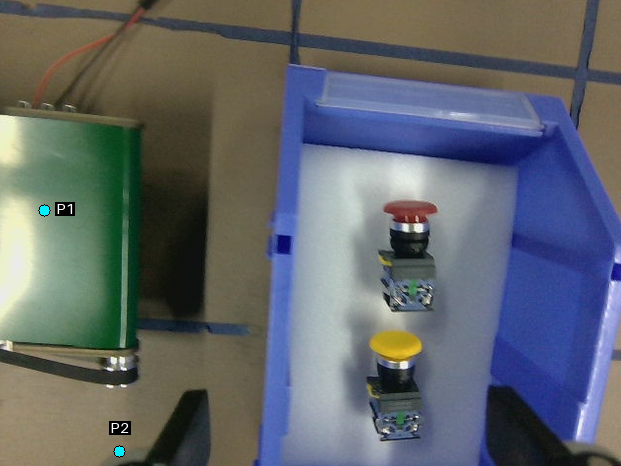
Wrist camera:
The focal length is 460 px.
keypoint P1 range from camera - 299mm
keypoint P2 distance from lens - 402mm
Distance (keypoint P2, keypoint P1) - 232mm
